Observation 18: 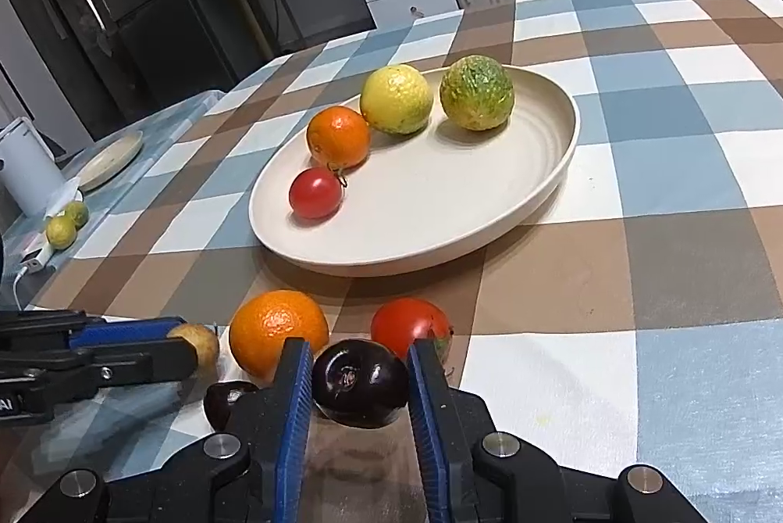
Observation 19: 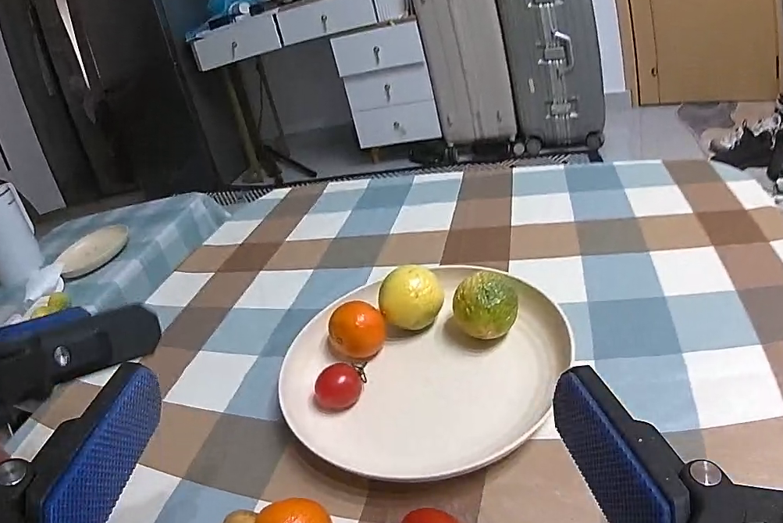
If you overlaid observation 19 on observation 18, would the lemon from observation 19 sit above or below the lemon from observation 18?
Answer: below
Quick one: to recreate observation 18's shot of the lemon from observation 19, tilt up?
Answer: no
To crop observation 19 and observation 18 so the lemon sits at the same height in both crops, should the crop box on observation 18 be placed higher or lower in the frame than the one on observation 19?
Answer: higher
